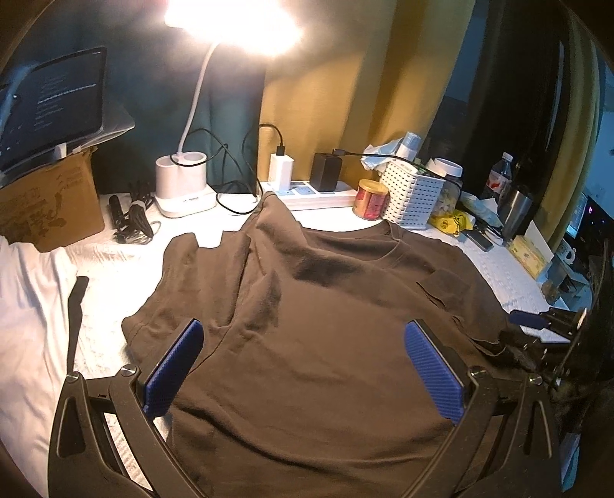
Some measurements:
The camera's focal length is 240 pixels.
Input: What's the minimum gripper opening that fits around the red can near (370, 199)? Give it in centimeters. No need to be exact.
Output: Something like 6 centimetres.
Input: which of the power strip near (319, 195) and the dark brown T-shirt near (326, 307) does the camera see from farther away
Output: The power strip sits farther back.
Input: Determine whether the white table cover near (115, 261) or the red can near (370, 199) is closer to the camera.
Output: Should be the white table cover.
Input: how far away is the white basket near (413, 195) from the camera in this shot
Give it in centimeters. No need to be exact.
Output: It's 37 centimetres away.
